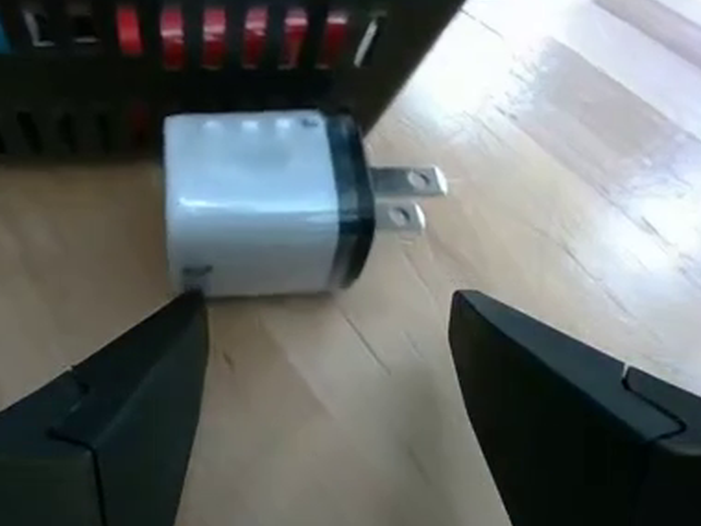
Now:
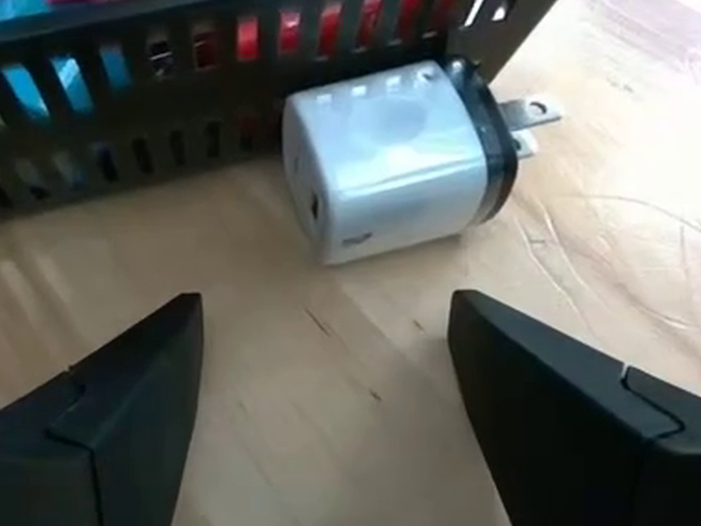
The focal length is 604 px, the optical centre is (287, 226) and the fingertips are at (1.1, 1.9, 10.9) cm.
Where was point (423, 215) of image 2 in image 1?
[269, 259]
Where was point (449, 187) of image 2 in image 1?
[297, 234]
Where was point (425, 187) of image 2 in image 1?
[271, 227]
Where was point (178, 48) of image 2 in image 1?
[54, 25]
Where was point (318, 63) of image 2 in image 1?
[202, 71]
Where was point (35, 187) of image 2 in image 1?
out of view
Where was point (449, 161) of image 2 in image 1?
[302, 208]
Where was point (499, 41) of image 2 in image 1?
[376, 91]
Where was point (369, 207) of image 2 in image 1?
[210, 236]
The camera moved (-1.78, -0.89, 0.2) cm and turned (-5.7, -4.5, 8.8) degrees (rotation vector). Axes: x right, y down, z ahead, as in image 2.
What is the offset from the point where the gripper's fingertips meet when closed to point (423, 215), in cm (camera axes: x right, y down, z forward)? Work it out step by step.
In image 1: (269, 259)
Lens distortion: small
Corrected for the turn = (269, 259) rotated by (5.7, 4.5, -8.8) degrees = (317, 198)
Parallax in x = 317 - 423 = -106 px
Pixels from centre = 317 - 287 = 30 px
Depth = (focal length × move right - pixels from centre × move ahead) / parallax = (604 × (-1.78) - 30 × 0.2) / (-106) = (-1075.12 - 6) / (-106) = -1081.12 / (-106) = 10.2 cm
Right of the camera = (x - centre x) × depth / focal length = (423 - 287) × 10.2 / 604 = 2.3 cm
Down from the camera = (y - centre y) × depth / focal length = (215 - 226) × 10.2 / 604 = -0.2 cm
From the fingertips = (right, down, depth) - fingertips = (2.3, -0.2, 10.2) - (1.1, 1.9, 10.9) = (1.2, -2.1, -0.7) cm
Is that point where the fingertips would close? no
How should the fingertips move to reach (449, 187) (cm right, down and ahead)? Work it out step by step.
In image 1: (297, 234)
Lens distortion: small
Corrected for the turn = (297, 234) rotated by (5.7, 4.5, -8.8) degrees = (341, 169)
Parallax in x = 341 - 449 = -108 px
Pixels from centre = 341 - 287 = 54 px
Depth = (focal length × move right - pixels from centre × move ahead) / parallax = (604 × (-1.78) - 54 × 0.2) / (-108) = (-1075.12 - 10.8) / (-108) = -1085.92 / (-108) = 10.1 cm
Right of the camera = (x - centre x) × depth / focal length = (449 - 287) × 10.1 / 604 = 2.7 cm
Down from the camera = (y - centre y) × depth / focal length = (187 - 226) × 10.1 / 604 = -0.7 cm
From the fingertips = (right, down, depth) - fingertips = (2.7, -0.7, 10.1) - (1.1, 1.9, 10.9) = (1.6, -2.6, -0.8) cm
Is that point where the fingertips would close? no
